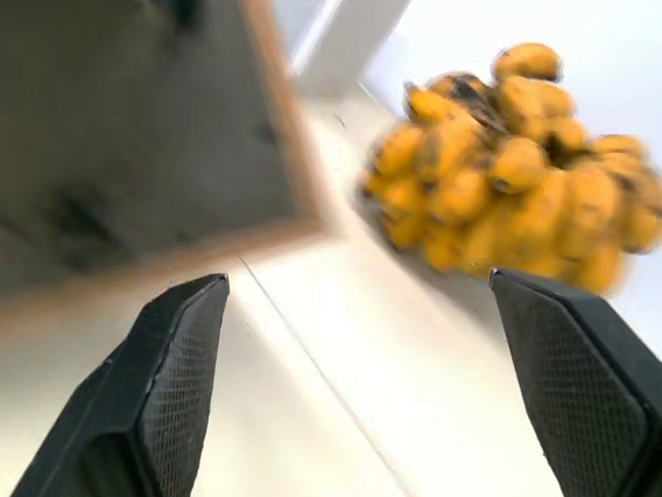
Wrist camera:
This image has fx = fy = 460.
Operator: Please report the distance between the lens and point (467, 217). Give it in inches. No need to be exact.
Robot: It's 14in away.
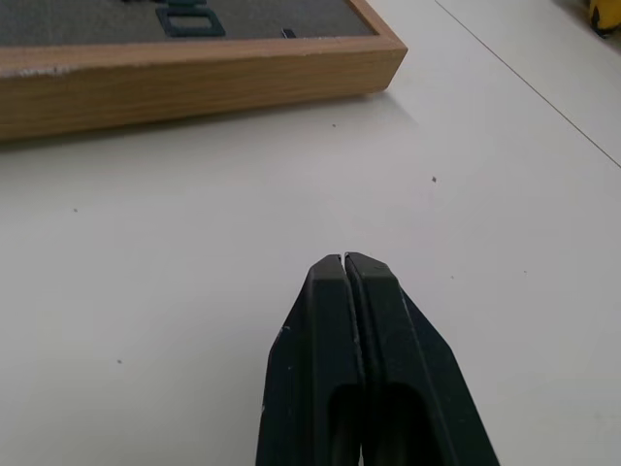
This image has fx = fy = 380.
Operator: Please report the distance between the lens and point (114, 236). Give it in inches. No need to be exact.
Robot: It's 4in away.
